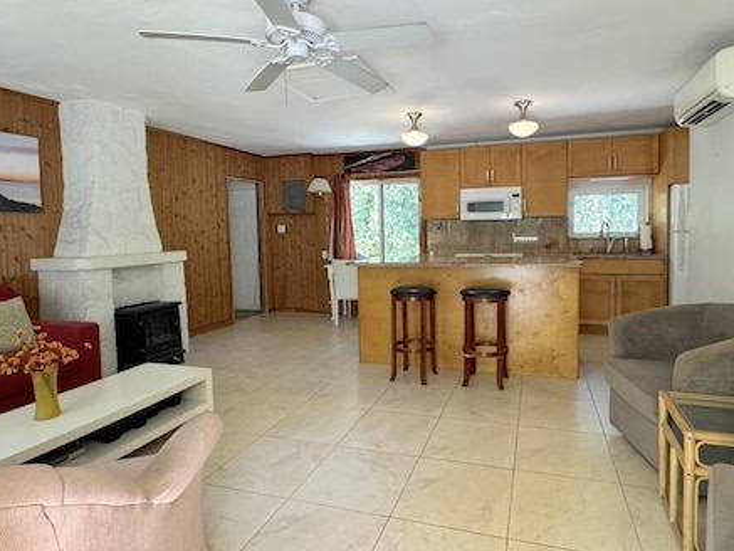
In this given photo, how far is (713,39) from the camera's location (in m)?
2.36

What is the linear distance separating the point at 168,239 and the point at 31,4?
125 inches

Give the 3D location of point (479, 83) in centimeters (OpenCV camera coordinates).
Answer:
(92, -155, 325)

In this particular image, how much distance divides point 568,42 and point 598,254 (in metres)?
3.16

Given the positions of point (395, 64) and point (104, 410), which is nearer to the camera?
point (104, 410)

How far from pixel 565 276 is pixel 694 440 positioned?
6.93ft

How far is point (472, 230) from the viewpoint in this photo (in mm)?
5685

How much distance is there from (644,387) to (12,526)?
2.36m

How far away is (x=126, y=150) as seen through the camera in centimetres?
424

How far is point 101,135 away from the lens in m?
4.00

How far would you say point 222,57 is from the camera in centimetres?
285

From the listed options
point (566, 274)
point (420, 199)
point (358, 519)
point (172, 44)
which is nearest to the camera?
point (358, 519)

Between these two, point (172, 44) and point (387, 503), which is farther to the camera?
point (172, 44)

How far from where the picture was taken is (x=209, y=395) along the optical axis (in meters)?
2.87

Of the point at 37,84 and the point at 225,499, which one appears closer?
the point at 225,499

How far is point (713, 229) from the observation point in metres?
2.77

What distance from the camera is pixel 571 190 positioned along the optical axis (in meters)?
5.17

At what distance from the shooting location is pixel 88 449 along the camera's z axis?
2476mm

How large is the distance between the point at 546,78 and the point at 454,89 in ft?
2.42

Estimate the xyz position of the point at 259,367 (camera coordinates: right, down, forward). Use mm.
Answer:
(-987, 856, 4254)

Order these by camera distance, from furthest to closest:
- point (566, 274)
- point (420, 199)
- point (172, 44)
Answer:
1. point (420, 199)
2. point (566, 274)
3. point (172, 44)

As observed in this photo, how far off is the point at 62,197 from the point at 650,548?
16.1ft

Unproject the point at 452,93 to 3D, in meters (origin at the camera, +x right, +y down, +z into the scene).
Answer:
(0.75, -1.57, 3.50)
